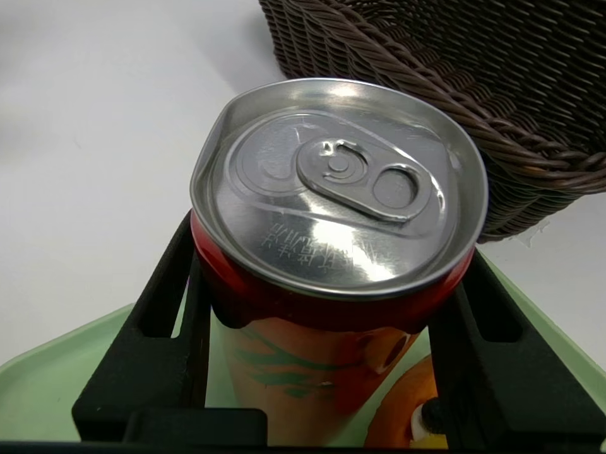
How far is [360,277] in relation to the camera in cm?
8.0

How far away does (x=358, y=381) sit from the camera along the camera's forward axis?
0.340 ft

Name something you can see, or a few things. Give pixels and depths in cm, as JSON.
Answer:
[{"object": "red soda can", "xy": [338, 252], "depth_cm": 8.3}]

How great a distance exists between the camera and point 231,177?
94mm

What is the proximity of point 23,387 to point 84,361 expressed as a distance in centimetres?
2.8

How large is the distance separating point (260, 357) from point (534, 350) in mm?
59

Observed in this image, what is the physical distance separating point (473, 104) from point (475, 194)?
0.337ft

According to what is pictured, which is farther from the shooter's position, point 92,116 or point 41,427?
point 92,116

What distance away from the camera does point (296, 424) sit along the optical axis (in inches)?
4.82

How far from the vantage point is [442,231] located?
0.292 feet

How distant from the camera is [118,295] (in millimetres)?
215

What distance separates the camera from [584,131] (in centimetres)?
31.0

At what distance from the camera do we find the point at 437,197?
0.10m

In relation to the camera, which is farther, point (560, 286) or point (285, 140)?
point (560, 286)

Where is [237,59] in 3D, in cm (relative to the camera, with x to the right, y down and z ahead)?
(-5.9, -14.9, 36.1)

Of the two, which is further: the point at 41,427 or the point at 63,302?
the point at 63,302

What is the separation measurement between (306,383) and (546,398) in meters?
0.05

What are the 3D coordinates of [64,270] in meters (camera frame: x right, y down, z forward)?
(-0.134, 0.025, 0.220)
